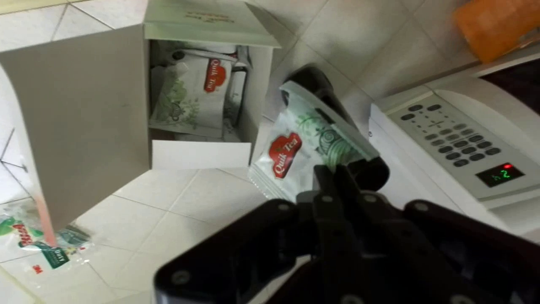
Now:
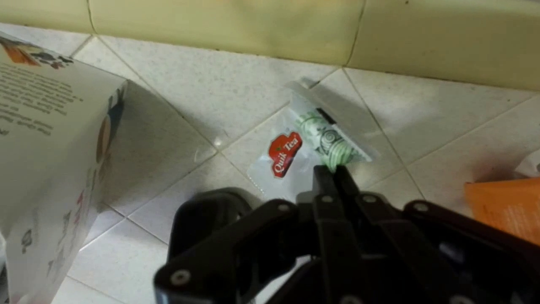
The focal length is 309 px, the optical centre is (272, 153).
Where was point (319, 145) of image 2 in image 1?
moved
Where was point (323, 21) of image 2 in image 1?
out of view
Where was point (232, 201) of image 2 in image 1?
[314, 67]
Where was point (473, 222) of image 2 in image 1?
on the gripper
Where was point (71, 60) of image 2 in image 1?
out of view
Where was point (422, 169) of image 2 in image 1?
[422, 14]
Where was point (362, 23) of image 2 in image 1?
out of view
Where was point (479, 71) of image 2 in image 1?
out of view
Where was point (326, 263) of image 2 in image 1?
on the gripper
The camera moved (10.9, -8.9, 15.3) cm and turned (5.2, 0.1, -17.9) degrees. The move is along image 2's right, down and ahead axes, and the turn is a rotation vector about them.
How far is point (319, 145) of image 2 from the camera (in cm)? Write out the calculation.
In image 1: it moved, so can't triangulate
Depth by eye ≈ 16.4 cm
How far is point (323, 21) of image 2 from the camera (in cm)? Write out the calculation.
In image 1: out of view, so can't triangulate
Depth by eye ≈ 18.9 cm
